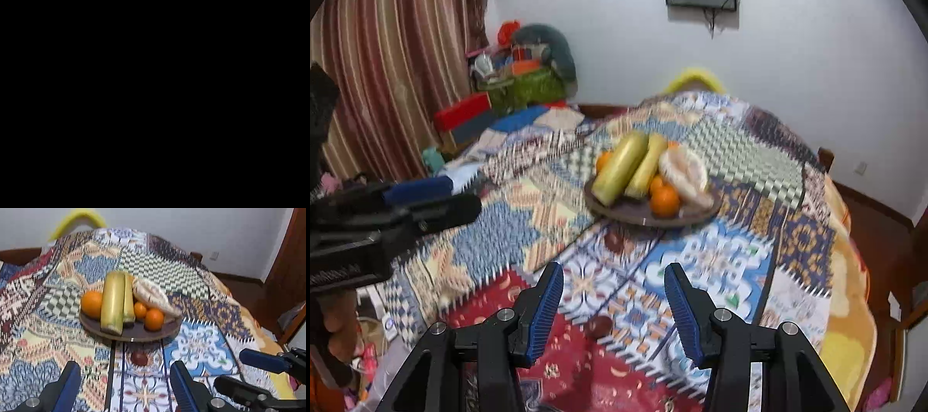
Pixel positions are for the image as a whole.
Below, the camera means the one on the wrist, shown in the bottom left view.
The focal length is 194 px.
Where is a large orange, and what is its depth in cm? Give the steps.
Location: (91, 304)
Edge pixels: (89, 317), (93, 290)
Span in pixels = √((93 − 89)² + (317 − 290)²) = 27 px
True span ≈ 4.9 cm
Distance = focal length × true span / span in pixels = 194 × 4.9 / 27 = 35.2 cm
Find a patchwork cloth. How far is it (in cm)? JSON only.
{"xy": [31, 339], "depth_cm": 27.8}
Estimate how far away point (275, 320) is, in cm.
149.5
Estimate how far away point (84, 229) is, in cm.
136.3
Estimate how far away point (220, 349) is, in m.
0.320
